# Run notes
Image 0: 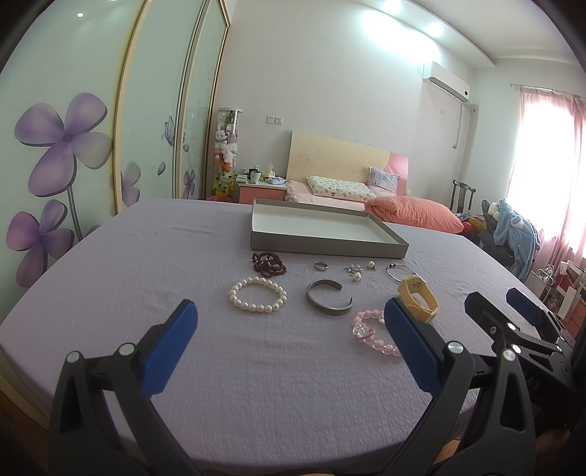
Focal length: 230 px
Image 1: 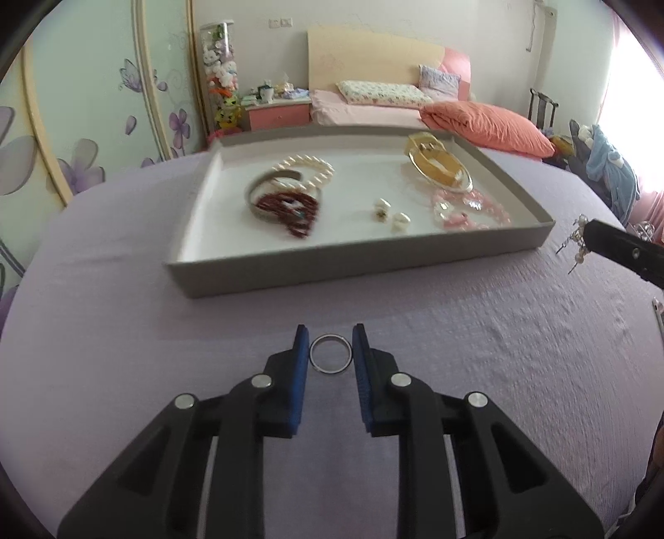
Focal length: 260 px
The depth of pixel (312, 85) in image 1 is 1.63 metres.
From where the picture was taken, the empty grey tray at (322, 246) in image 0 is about 0.40 metres away.
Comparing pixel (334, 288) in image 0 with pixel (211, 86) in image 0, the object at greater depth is pixel (211, 86) in image 0.
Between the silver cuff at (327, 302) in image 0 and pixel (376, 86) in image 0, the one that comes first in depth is the silver cuff at (327, 302) in image 0.
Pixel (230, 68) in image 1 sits 1.30 metres from the camera.
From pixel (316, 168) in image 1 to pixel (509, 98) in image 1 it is 3.11 metres.
